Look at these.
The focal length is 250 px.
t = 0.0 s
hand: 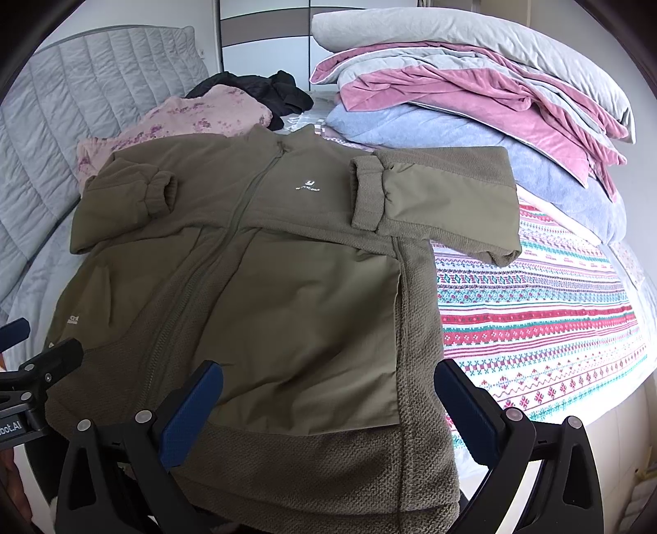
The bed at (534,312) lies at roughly 30.6cm from the camera.
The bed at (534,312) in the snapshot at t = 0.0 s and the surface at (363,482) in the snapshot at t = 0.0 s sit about 35.7cm from each other.
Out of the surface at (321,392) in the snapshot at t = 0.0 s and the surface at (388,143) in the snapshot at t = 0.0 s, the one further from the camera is the surface at (388,143) in the snapshot at t = 0.0 s.
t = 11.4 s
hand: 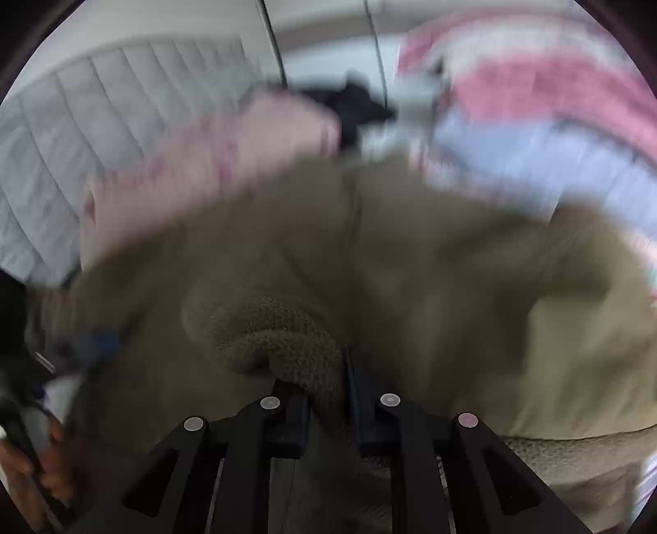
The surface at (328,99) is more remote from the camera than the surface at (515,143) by 33.2cm.
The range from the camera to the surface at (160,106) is 50.5cm.
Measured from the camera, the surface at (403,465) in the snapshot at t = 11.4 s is 5.0cm away.
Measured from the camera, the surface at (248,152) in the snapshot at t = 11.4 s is 30.2cm away.
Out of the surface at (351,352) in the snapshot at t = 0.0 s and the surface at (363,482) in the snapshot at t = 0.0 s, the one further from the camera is the surface at (351,352) in the snapshot at t = 0.0 s.
